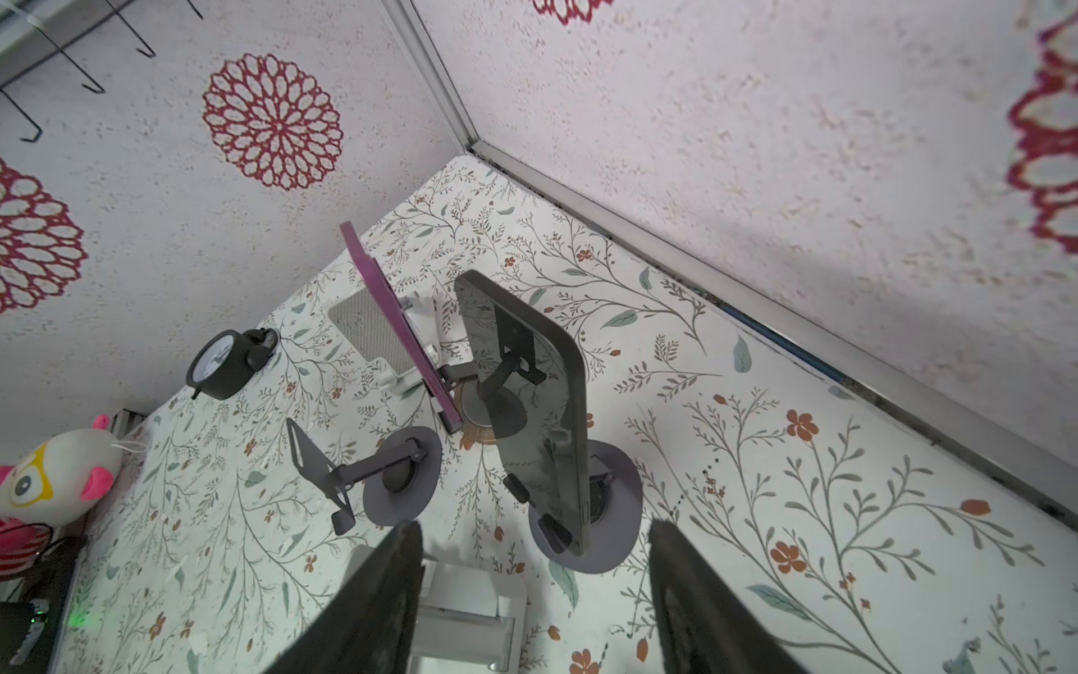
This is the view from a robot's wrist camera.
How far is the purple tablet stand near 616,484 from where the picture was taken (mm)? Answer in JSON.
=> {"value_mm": 268}
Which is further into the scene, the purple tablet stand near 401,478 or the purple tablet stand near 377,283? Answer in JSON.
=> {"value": "purple tablet stand near 401,478"}
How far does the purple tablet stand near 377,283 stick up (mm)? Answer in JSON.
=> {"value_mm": 184}
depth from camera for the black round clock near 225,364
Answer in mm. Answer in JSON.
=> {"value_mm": 505}
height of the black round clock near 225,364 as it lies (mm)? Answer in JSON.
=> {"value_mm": 39}
